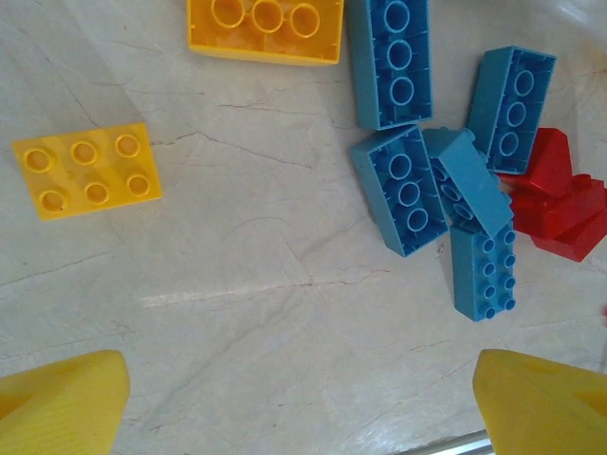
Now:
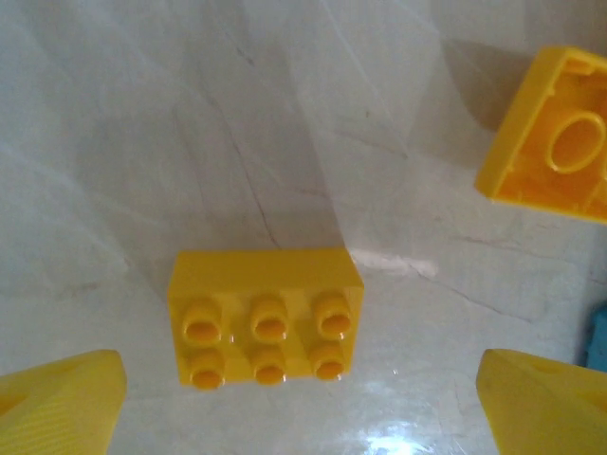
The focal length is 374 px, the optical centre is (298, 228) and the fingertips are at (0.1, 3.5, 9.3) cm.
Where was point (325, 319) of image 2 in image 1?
[119, 142]
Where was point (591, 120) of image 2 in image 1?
out of view
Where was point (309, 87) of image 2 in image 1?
[83, 16]
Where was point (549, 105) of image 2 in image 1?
out of view
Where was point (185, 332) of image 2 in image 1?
[25, 161]
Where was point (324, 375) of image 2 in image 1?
[136, 190]
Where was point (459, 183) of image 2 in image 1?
[204, 64]
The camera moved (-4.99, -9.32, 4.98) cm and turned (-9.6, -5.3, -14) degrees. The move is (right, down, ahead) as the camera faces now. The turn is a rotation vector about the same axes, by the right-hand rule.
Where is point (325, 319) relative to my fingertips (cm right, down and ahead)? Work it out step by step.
Match in image 1: (119, 142)
Lens distortion: small
Corrected for the turn = (119, 142) rotated by (9.6, 5.3, 14) degrees = (184, 39)
Parallax in y = 39 - 319 = -280 px
Pixels from centre = 39 - 228 = -189 px
Depth = (focal length × move down - pixels from centre × move ahead) / parallax = (374 × (-9.32) - (-189) × 4.98) / (-280) = (-3485.68 - (-941.22)) / (-280) = -2544.46 / (-280) = 9.1 cm
Right of the camera = (x - centre x) × depth / focal length = (325 - 298) × 9.1 / 374 = 0.7 cm
Down from the camera = (y - centre y) × depth / focal length = (319 - 228) × 9.1 / 374 = 2.2 cm
From the fingertips = (right, down, depth) - fingertips = (0.7, 2.2, 9.1) - (0.1, 3.5, 9.3) = (0.6, -1.3, -0.2) cm
If I closed now, would that point be between the fingertips? maybe
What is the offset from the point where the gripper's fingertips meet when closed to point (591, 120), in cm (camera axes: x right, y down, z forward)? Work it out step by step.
Match in image 1: out of view, so can't triangulate
Depth by eye ≈ 7.7 cm
Right of the camera = (x - centre x) × depth / focal length = (591 - 298) × 7.7 / 374 = 6.0 cm
Down from the camera = (y - centre y) × depth / focal length = (120 - 228) × 7.7 / 374 = -2.2 cm
From the fingertips = (right, down, depth) - fingertips = (6.0, -2.2, 7.7) - (0.1, 3.5, 9.3) = (5.9, -5.7, -1.6) cm
If I closed now, would that point be between the fingertips? no
